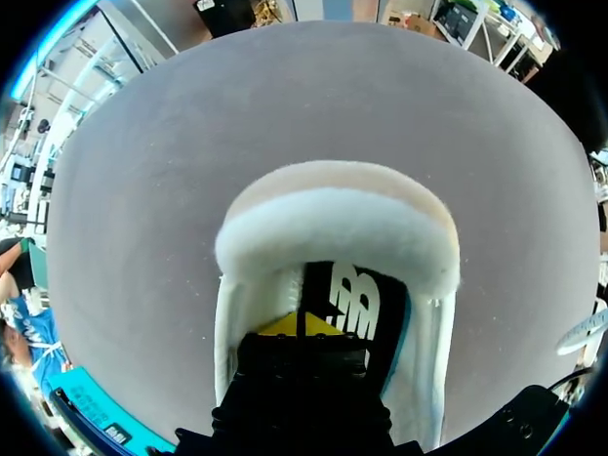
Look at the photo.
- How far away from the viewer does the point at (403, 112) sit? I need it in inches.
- The depth of the point at (403, 112) is 5.7 inches.
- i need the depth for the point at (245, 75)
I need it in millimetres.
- Looking through the camera, the point at (245, 75) is about 169 millimetres away.
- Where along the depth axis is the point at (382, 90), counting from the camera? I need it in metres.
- Seen from the camera, the point at (382, 90) lies at a depth of 0.150 metres.
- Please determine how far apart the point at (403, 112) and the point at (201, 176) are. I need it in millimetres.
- The point at (201, 176) lies at a distance from the point at (403, 112) of about 185 millimetres.
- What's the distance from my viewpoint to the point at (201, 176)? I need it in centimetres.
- In this image, the depth of the point at (201, 176) is roughly 16.1 centimetres.
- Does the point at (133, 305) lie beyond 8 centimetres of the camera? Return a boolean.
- True
